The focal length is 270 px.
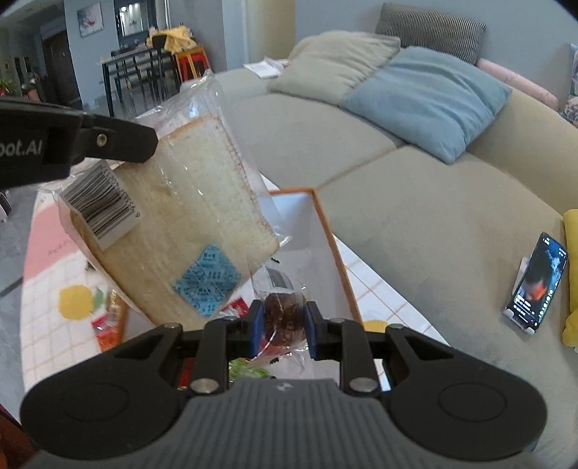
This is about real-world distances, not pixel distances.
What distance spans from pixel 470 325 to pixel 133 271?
1.314 ft

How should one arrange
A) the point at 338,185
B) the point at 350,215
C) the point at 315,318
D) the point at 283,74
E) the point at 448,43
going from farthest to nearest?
the point at 283,74 > the point at 448,43 > the point at 338,185 > the point at 350,215 > the point at 315,318

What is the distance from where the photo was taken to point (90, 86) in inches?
121.65

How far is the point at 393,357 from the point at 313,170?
54.7cm

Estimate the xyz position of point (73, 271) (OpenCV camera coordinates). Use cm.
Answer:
(-39.0, 5.0, 38.3)

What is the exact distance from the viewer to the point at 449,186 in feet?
1.688

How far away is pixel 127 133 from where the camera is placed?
0.314ft

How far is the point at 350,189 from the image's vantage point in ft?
1.749

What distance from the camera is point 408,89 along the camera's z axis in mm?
644

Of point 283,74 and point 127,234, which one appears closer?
point 127,234

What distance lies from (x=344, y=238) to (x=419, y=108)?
1.564 ft

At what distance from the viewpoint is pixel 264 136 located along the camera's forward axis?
0.703 m

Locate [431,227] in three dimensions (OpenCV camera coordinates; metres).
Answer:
(0.263, -0.030, 0.438)

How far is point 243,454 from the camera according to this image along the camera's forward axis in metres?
0.036

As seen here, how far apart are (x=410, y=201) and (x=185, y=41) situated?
9.642 feet

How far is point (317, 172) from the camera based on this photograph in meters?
0.579

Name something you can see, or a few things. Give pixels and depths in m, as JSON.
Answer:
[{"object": "bread packet", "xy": [188, 217], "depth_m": 0.136}, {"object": "orange-rimmed white box", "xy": [327, 231], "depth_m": 0.286}]

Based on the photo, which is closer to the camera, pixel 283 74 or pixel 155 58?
pixel 283 74
